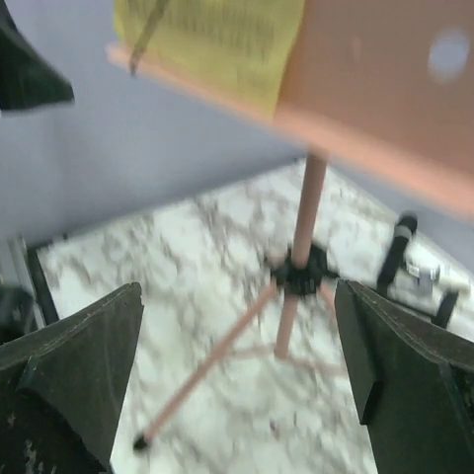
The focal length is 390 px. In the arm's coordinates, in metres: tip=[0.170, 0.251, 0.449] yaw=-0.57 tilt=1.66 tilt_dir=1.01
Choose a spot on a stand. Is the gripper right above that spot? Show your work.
Stand: pixel (299, 276)
Going straight down, the gripper lands: below the picture
Error right in the picture ≈ 0.067 m
Error up in the picture ≈ 0.182 m
Picture right, in the arm's axes = (cos(yaw), sin(yaw)) = (cos(-0.57), sin(-0.57)) = (0.842, -0.540)
Picture up, in the arm's axes = (-sin(yaw), cos(yaw)) = (0.540, 0.842)
Move = error right × picture right + error up × picture up = 0.067 × (0.842, -0.540) + 0.182 × (0.540, 0.842) = (0.155, 0.117) m
Goal = tip + move = (0.170, 0.251) + (0.155, 0.117) = (0.325, 0.368) m
Distance to move = √(0.155² + 0.117²) = 0.194 m
Lined up (within 0.02 m)? 0.194 ≥ 0.02, so no
